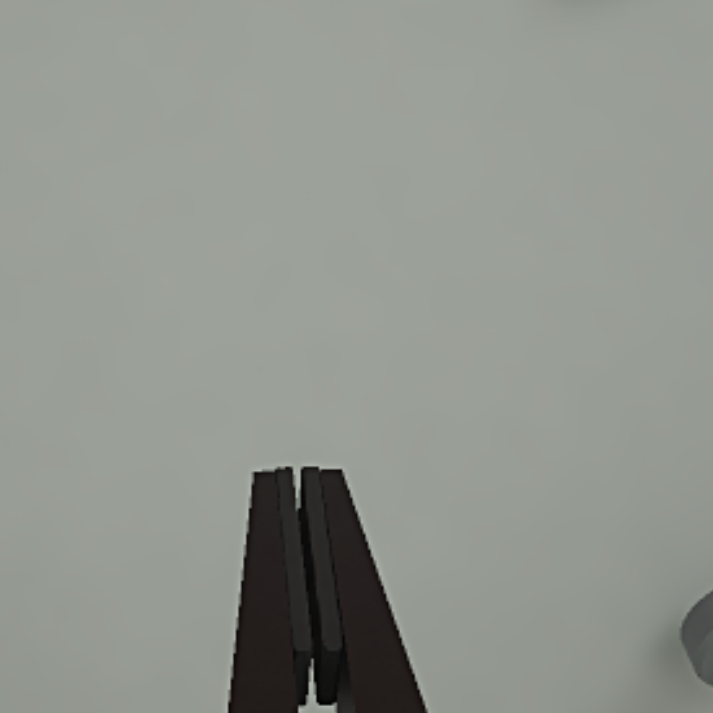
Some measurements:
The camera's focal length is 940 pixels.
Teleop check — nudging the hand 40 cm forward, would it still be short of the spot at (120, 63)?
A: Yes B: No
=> B
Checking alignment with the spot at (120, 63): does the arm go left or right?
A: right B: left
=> B
